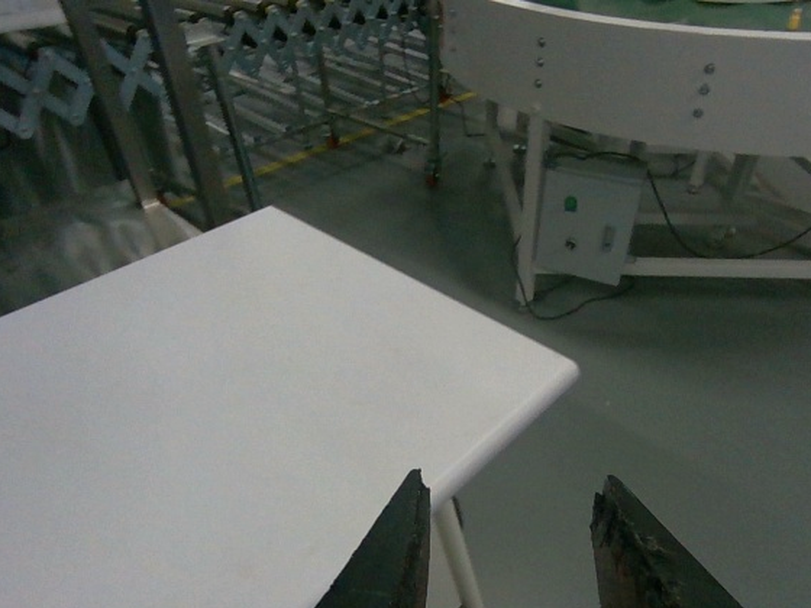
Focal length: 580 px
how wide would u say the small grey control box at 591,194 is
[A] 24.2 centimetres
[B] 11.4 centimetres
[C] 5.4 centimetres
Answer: A
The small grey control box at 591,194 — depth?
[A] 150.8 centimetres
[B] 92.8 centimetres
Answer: A
